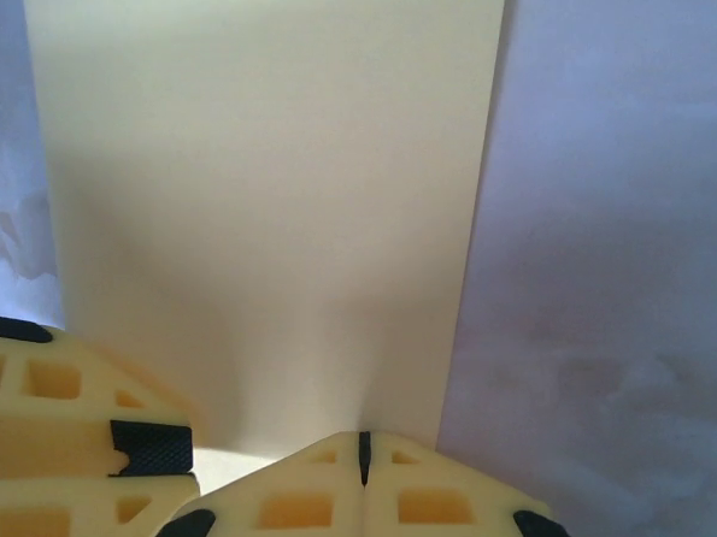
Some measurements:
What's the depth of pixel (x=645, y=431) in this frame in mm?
68mm
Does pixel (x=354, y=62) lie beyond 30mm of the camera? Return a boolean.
true
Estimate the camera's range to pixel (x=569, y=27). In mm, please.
64mm
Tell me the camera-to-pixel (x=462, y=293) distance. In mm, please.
78mm
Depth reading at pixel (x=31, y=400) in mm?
86mm
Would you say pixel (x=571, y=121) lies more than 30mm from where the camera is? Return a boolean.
true
